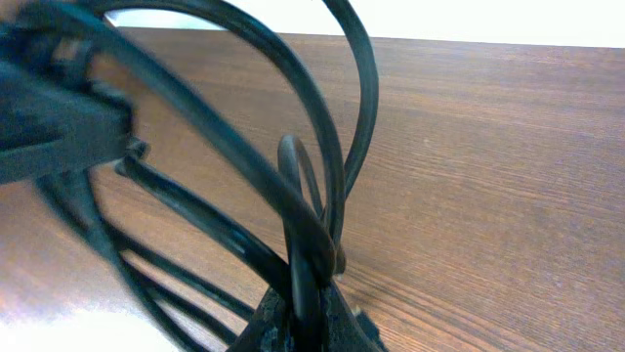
farther target (the spot at pixel column 317, row 33, the spot at pixel column 604, row 202) = the spot at pixel column 317, row 33
the spot at pixel column 387, row 137 depth (from camera) = 453 mm
viewer distance to the spot at pixel column 202, row 318 = 392 mm
nearer of the spot at pixel column 475, row 113 and the spot at pixel column 574, row 157 = the spot at pixel column 574, row 157
